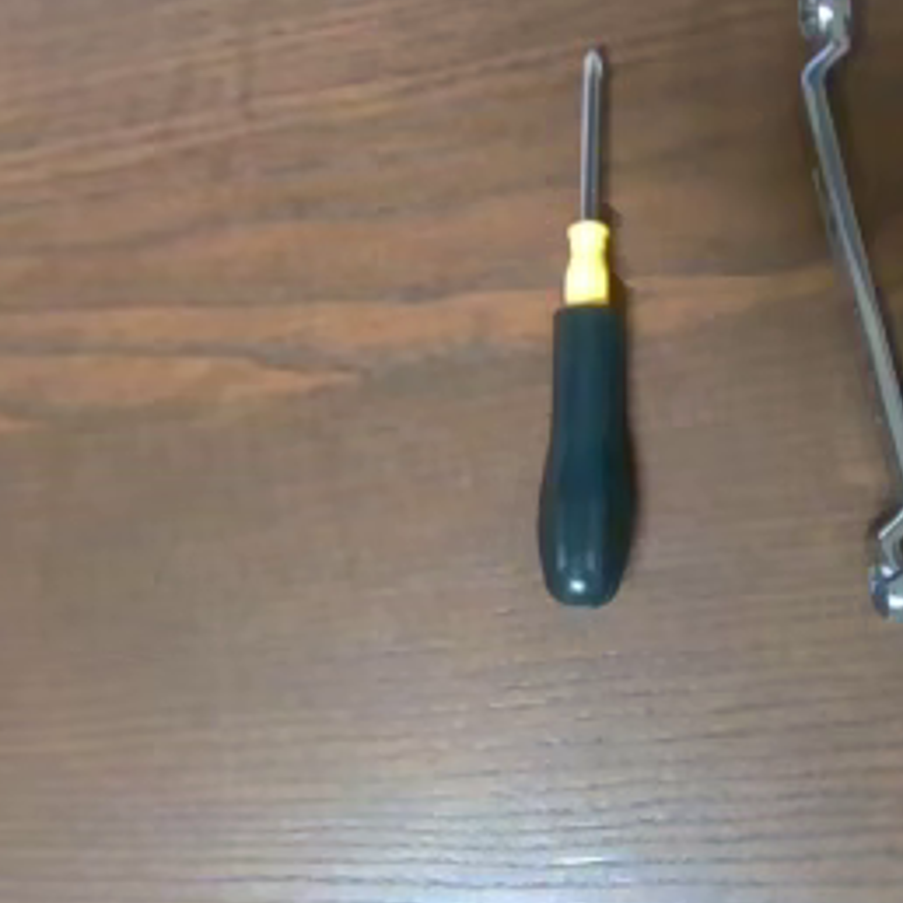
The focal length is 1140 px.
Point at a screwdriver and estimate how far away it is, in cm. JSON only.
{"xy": [586, 498], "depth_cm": 28.3}
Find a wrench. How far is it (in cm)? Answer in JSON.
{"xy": [827, 1], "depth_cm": 28.7}
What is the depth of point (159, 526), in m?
0.328
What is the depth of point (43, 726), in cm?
33.0
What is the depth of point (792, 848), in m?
0.277
